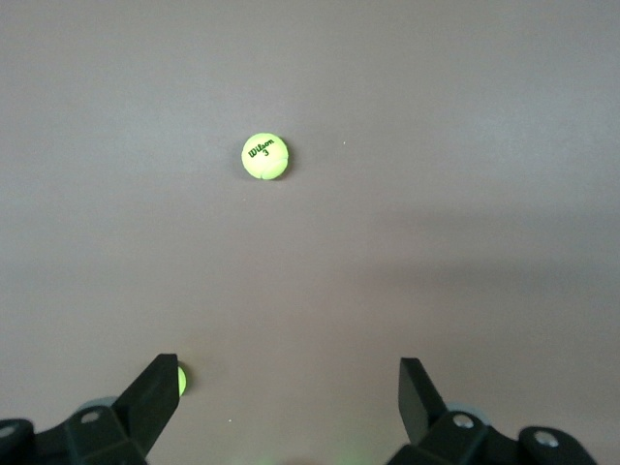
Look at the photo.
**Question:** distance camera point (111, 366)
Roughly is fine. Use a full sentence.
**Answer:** In camera coordinates, point (111, 366) has a depth of 661 millimeters.

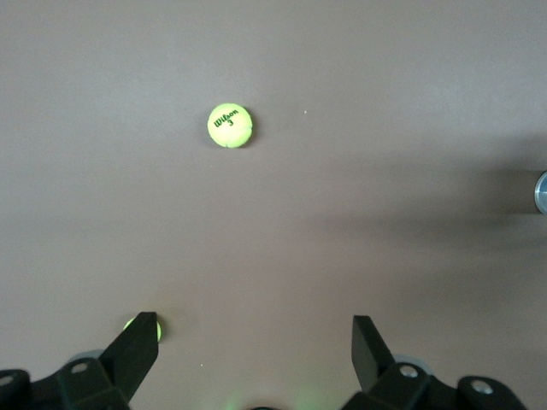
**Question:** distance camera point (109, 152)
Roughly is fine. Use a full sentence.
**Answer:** In camera coordinates, point (109, 152) has a depth of 567 millimeters.

